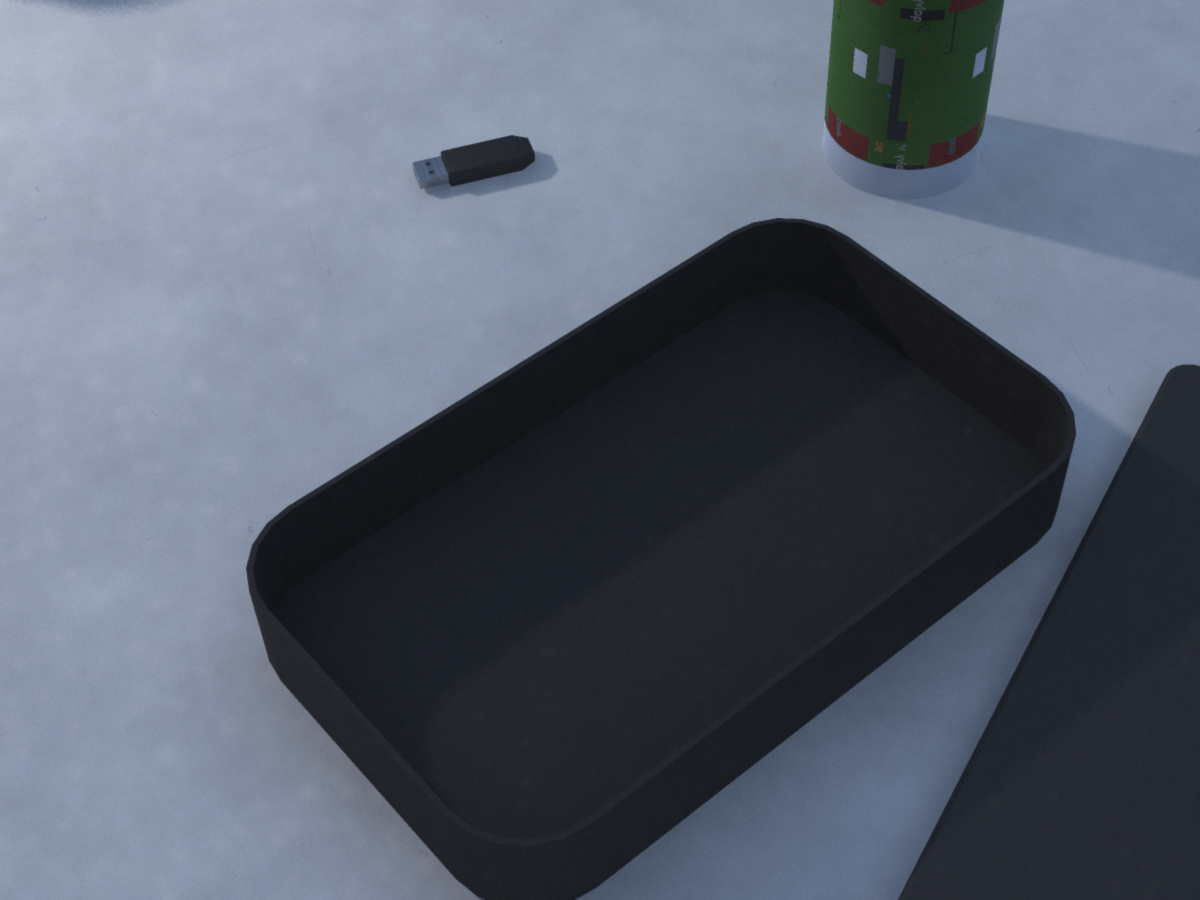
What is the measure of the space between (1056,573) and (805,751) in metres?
0.108

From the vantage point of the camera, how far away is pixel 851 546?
1.995ft

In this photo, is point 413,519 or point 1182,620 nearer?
point 1182,620

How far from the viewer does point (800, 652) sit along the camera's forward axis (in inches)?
22.89

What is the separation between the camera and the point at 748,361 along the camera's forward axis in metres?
0.664

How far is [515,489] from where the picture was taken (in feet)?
2.061

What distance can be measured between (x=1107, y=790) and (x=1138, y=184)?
28.4 cm

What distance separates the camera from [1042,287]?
27.12 inches

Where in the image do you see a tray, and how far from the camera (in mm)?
(655,551), 609 mm

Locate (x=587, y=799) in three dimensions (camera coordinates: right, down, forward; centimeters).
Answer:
(-0.4, 10.3, 54.9)

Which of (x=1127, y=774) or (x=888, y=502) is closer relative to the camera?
(x=1127, y=774)

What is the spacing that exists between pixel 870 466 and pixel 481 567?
137mm

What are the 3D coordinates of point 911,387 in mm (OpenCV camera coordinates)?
(110, -22, 654)

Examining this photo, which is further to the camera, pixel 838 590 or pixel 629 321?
pixel 629 321

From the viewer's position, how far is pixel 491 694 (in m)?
0.574

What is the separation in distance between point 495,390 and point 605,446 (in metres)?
0.047

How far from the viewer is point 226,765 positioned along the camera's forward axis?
564 millimetres

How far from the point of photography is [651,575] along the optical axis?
60.3cm
